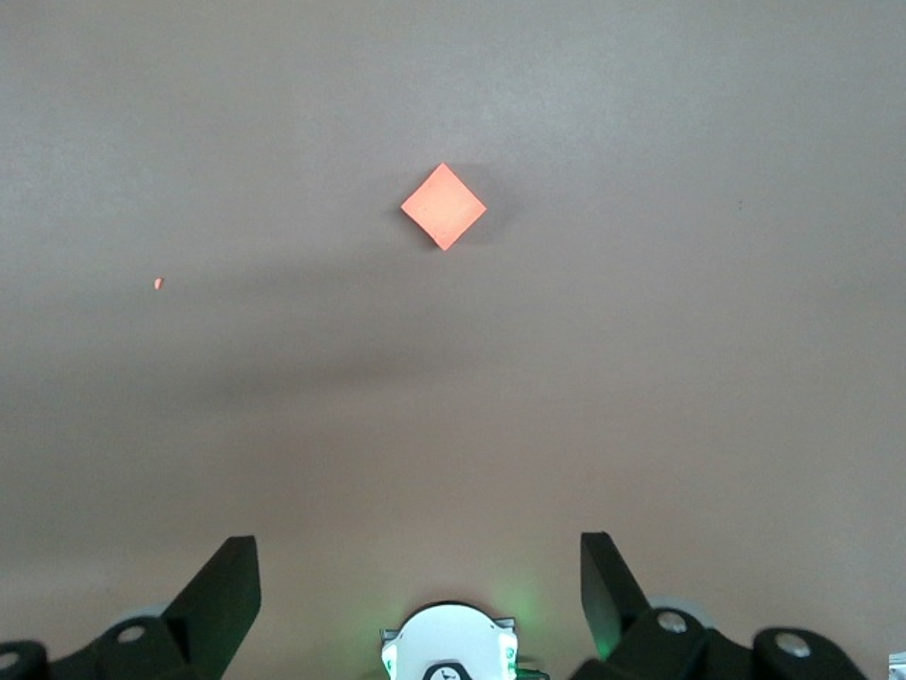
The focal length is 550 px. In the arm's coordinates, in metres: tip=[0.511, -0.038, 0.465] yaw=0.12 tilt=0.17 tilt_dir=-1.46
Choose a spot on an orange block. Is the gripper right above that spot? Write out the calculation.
Orange block: pixel (442, 206)
Spot straight below the gripper: (442, 277)
Offset right in the picture ≈ 0.002 m
Offset up in the picture ≈ 0.080 m
Picture right, in the arm's axes = (cos(yaw), sin(yaw)) = (cos(0.12), sin(0.12)) = (0.993, 0.120)
Picture up, in the arm's axes = (-sin(yaw), cos(yaw)) = (-0.120, 0.993)
Move = offset right × picture right + offset up × picture up = 0.002 × (0.993, 0.120) + 0.080 × (-0.120, 0.993) = (-0.008, 0.080) m
Goal = tip + move = (0.511, -0.038) + (-0.008, 0.080) = (0.503, 0.042) m
Length of the move = √((-0.008)² + 0.080²) = 0.080 m
Lined up (within 0.02 m)? 0.080 ≥ 0.02, so no
